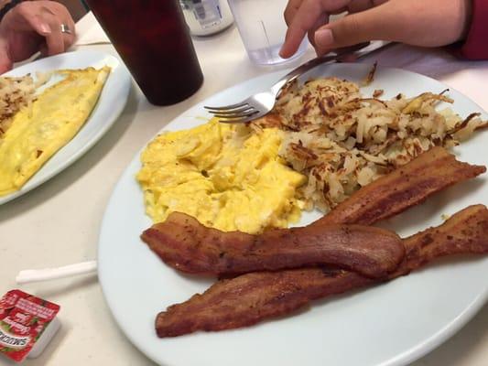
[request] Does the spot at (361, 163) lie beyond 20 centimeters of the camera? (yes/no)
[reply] yes
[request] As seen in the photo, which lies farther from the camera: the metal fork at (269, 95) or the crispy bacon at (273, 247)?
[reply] The metal fork is the more distant one.
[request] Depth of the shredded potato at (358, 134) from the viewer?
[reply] Looks like 45.7 centimeters.
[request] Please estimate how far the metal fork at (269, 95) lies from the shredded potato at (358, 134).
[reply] 8.6 centimeters or so.
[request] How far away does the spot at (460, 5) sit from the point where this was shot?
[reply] It's 49.0 centimeters away.
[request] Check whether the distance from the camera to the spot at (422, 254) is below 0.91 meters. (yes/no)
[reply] yes
